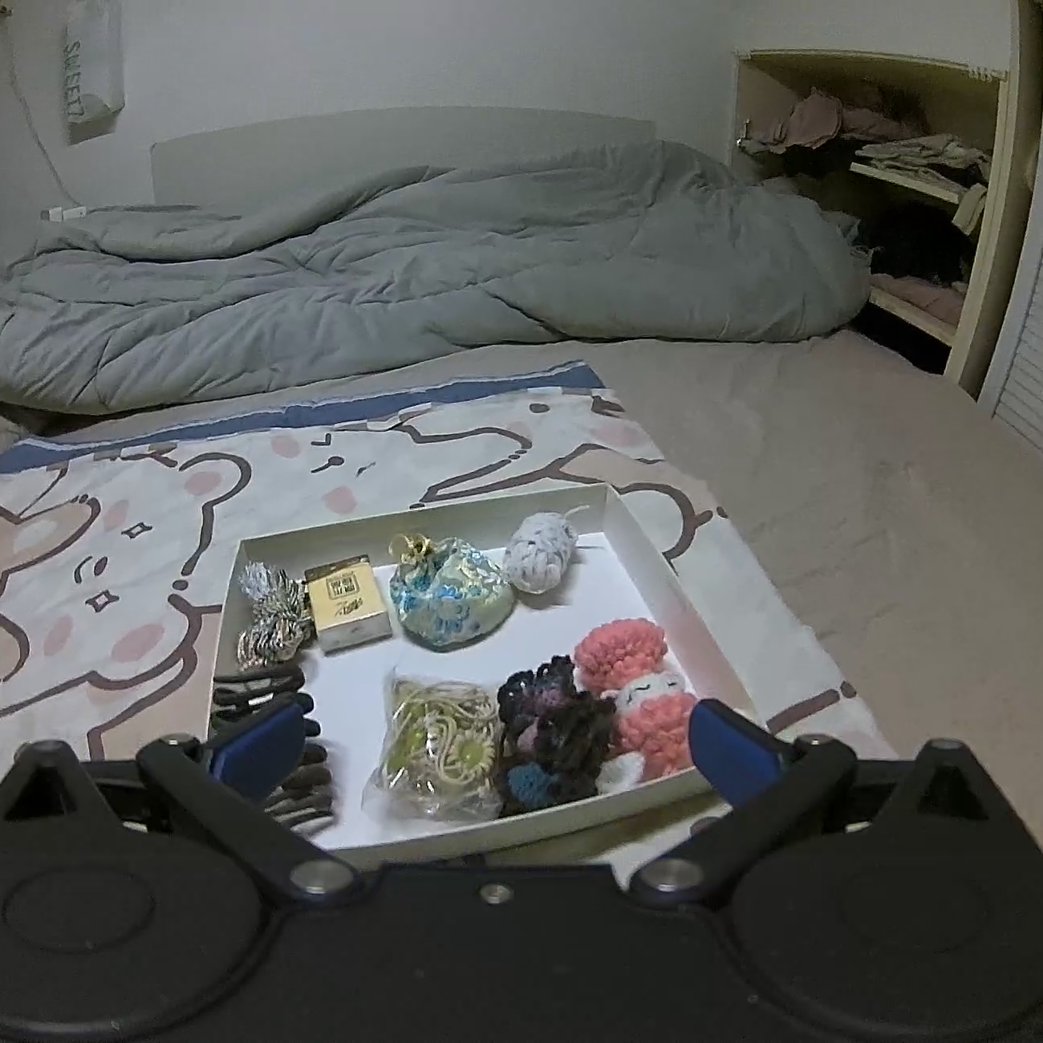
Estimate the distance that separates the grey duvet @ (111, 309) and the shallow white box @ (619, 577). No need to be exact.
Answer: approximately 34 inches
The small box @ (348, 606) or the grey duvet @ (111, 309), which one's closer?
Answer: the small box
From the camera, how far is the shallow white box @ (619, 577)? No need to be exact.
Answer: approximately 19 inches
The small box @ (348, 606) width? No need to be exact.
Answer: approximately 2 inches
